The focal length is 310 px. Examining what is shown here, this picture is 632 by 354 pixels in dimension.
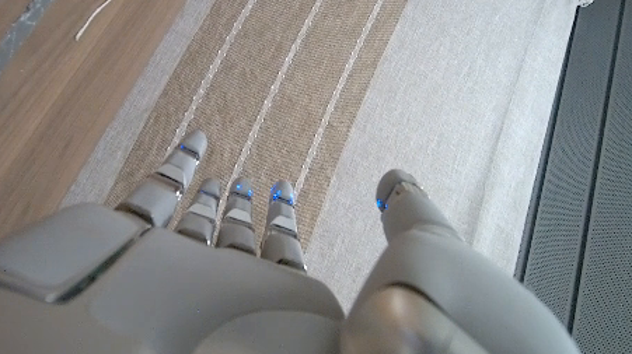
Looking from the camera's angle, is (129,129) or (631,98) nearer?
(129,129)

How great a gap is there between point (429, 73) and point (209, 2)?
1.496 feet

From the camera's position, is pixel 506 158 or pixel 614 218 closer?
pixel 506 158

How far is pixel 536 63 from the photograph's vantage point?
0.819 meters

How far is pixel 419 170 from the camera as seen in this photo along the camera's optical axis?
2.127 feet

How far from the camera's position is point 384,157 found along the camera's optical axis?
0.618 meters

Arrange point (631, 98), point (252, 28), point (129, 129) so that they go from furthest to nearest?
point (631, 98) > point (252, 28) > point (129, 129)

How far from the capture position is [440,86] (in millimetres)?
697

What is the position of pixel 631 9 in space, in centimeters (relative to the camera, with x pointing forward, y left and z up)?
(139.7, -116.0, 58.8)

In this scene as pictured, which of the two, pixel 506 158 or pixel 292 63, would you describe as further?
pixel 506 158

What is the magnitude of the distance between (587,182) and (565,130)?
0.212 m

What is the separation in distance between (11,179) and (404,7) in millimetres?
716

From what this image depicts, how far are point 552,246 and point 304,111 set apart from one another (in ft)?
3.701

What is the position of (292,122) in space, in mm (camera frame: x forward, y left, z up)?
(546, 46, 89)

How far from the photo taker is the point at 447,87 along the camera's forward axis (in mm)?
704

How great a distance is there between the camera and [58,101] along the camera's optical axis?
0.890ft

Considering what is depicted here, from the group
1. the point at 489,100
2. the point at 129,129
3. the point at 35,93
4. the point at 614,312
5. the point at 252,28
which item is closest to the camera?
the point at 35,93

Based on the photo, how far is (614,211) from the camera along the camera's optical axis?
1.186 metres

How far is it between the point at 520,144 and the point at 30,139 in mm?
880

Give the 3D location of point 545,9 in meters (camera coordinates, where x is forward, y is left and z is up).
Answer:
(0.851, -0.536, 0.374)

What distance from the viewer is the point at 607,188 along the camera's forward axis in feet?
4.014

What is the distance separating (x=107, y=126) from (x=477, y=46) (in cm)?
76.0

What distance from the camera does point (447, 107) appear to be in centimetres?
69.8
